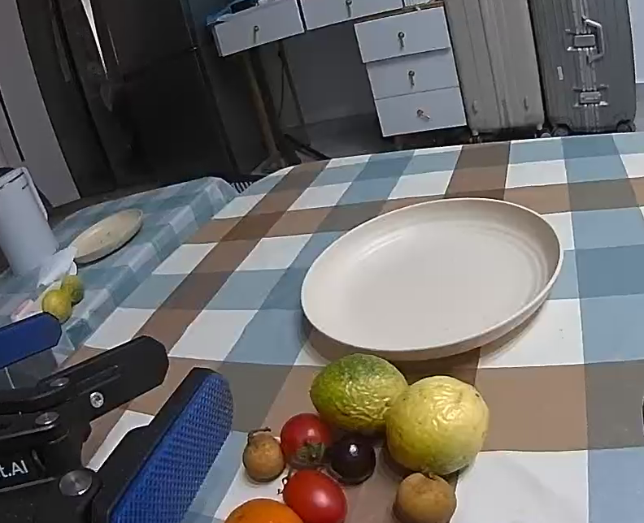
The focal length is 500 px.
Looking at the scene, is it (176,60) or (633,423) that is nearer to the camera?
(633,423)

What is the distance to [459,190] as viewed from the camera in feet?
1.696

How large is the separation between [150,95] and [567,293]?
2327mm

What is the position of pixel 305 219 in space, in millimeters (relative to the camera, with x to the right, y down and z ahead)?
(-19, -47, 570)

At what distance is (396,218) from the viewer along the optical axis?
0.448 metres

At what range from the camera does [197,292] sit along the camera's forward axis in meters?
0.498

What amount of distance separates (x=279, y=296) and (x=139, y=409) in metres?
0.160

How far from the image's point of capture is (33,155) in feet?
9.628

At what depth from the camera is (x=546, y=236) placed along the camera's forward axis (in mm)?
349

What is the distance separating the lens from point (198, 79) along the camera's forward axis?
2.073 m

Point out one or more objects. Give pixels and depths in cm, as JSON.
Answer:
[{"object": "yellow citrus", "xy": [437, 425], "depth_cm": 21.7}, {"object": "green citrus", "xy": [358, 394], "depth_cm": 25.2}, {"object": "cream plate", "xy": [432, 278], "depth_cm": 38.4}]

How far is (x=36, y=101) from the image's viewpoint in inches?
104.79

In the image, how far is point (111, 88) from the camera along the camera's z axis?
2393 mm

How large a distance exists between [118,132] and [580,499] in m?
2.787

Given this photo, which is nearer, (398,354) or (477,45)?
(398,354)

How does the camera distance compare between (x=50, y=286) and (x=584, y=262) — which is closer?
(x=584, y=262)

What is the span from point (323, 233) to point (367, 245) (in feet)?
0.301

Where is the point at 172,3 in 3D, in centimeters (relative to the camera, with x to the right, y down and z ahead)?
(-70.9, -109.1, 191.1)
